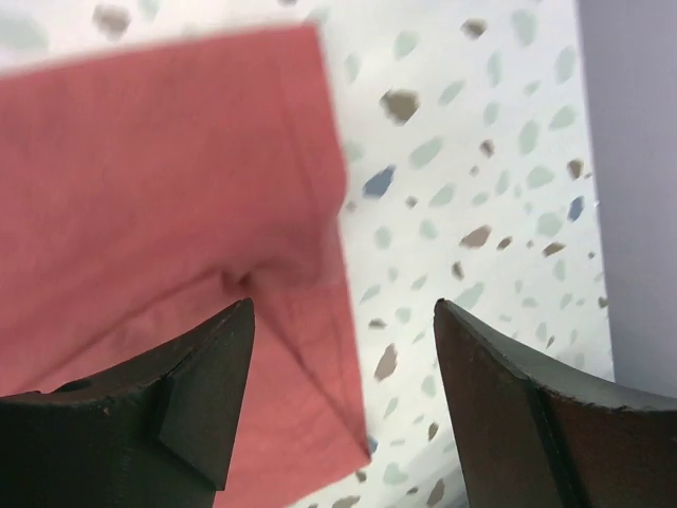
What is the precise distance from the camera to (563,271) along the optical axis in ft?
0.92

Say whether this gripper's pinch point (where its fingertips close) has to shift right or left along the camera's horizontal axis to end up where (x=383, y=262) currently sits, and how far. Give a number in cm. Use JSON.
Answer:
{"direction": "right", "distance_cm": 2.1}

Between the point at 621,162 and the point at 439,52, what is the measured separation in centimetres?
15.3

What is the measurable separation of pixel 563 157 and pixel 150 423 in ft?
0.87

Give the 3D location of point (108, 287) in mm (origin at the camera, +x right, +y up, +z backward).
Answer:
(-96, -11, -167)

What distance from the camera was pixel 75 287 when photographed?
16.2 centimetres

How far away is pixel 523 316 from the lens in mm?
277

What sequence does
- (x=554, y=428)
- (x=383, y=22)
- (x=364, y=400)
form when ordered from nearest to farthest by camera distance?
(x=554, y=428) < (x=383, y=22) < (x=364, y=400)

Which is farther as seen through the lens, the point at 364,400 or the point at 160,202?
the point at 364,400

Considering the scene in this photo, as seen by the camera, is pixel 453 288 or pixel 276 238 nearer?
pixel 276 238

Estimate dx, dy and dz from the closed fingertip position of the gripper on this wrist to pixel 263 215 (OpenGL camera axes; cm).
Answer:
(-3.5, 3.8, -3.2)

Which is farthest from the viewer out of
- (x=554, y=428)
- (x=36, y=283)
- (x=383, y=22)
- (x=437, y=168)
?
(x=437, y=168)

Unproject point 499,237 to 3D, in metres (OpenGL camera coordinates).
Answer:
(0.092, 0.014, -0.251)

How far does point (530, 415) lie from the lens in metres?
0.07

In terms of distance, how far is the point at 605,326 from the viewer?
317mm

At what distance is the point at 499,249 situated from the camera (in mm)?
253

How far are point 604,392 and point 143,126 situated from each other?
0.17m

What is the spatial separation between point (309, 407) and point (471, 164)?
160mm

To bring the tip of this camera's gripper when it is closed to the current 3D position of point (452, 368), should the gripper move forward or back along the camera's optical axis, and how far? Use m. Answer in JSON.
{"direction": "back", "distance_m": 0.026}

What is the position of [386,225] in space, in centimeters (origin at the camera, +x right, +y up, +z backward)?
(2.1, 1.8, -21.8)

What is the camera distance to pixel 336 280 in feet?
0.70

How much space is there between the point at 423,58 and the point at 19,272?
197 mm

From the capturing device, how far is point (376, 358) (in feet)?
0.78

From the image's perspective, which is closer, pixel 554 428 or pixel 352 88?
pixel 554 428

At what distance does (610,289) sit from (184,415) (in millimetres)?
330

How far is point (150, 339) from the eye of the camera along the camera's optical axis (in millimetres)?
184

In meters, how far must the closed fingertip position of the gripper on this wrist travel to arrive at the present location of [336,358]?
0.08
